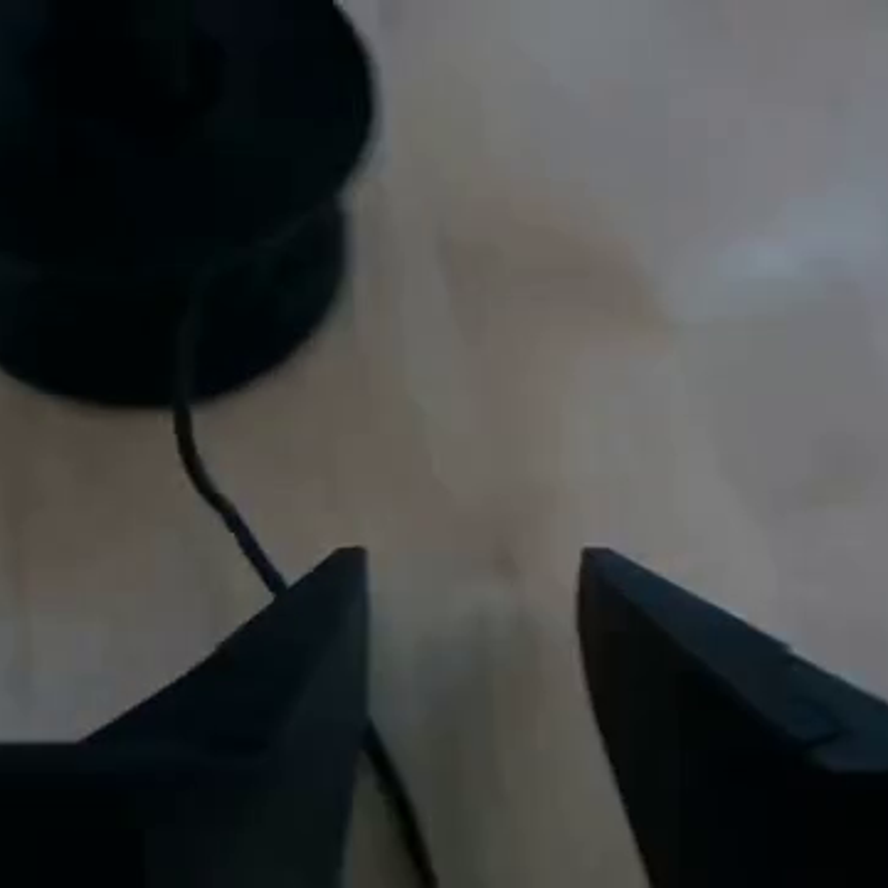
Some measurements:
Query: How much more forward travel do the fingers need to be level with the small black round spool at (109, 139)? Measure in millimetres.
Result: 20
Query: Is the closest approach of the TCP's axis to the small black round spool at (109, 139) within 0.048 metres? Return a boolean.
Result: False
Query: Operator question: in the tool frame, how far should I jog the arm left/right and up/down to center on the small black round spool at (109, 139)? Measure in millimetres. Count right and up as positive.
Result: -50, 57
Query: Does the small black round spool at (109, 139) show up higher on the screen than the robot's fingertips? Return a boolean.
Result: True
